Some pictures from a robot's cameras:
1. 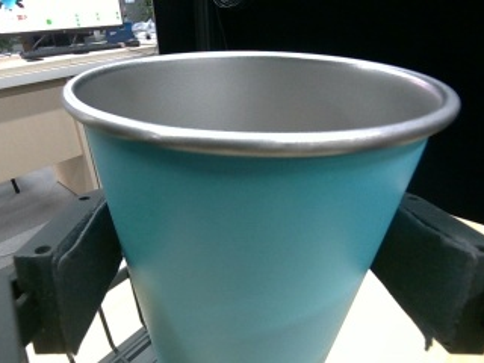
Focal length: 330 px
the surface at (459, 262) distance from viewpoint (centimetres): 7
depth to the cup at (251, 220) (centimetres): 5
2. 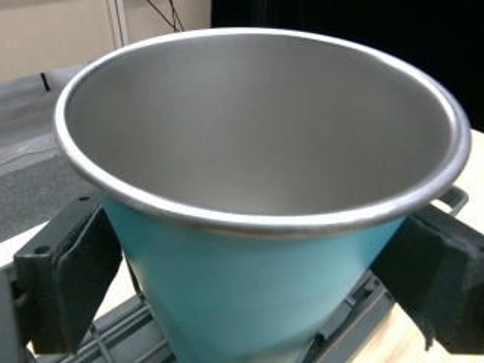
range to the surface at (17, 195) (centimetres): 115
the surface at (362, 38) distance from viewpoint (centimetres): 105
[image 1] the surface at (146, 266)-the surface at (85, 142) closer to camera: surface at (146, 266)
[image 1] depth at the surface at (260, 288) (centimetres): 6
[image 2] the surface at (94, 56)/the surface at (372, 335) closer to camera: surface at (372, 335)
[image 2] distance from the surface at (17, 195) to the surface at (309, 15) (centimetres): 124
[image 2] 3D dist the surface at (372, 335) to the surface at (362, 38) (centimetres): 105
